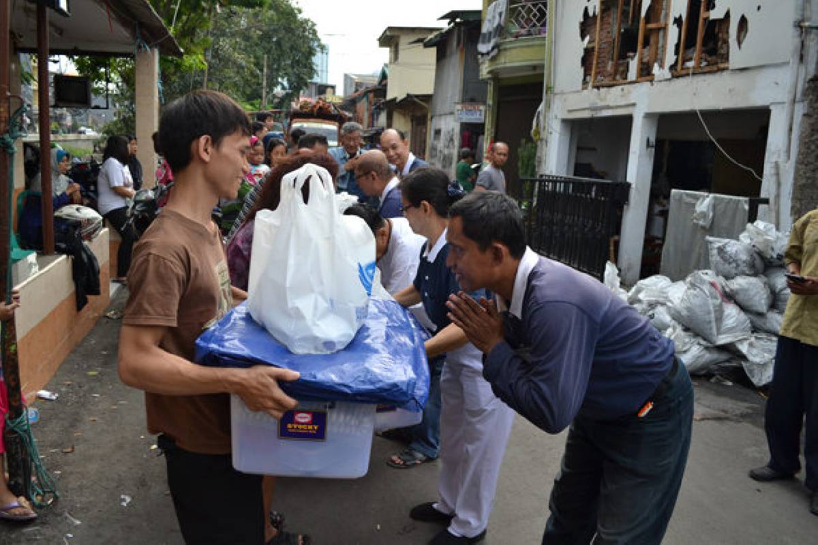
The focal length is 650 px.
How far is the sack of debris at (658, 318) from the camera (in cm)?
629.3
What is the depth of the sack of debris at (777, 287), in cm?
578.5
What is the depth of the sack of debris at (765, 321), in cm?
573.4
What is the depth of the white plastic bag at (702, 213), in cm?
705.9
